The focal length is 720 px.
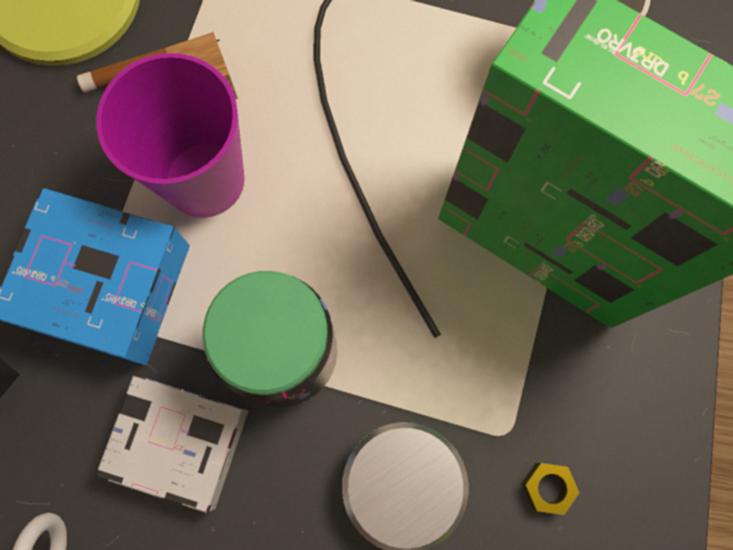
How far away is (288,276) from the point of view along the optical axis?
0.430 meters

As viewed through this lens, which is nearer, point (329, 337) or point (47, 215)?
point (329, 337)

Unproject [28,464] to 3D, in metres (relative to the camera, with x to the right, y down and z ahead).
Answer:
(-0.242, 0.136, 0.513)

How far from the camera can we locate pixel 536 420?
523mm

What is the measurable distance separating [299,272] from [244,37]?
0.203 meters

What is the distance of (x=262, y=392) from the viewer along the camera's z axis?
416 millimetres

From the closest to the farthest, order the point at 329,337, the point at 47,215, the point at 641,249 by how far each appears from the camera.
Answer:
the point at 641,249 < the point at 329,337 < the point at 47,215

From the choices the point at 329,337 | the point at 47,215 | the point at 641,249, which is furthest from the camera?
the point at 47,215

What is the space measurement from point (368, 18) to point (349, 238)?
190 mm

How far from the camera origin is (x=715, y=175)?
313mm

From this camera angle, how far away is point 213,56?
54.0 cm

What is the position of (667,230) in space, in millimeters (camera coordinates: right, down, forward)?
(151, -22, 361)

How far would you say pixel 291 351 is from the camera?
1.376 ft

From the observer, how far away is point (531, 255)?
1.649ft

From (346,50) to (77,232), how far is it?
0.839 feet

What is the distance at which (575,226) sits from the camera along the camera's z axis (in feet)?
1.376

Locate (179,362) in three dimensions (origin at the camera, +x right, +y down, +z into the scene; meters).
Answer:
(-0.138, 0.065, 0.530)

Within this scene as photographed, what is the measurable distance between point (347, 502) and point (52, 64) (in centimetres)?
41.2

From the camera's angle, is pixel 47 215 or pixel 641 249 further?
pixel 47 215

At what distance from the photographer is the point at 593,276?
0.469m

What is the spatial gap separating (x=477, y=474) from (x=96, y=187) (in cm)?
36.2

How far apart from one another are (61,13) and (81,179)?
13.7 cm
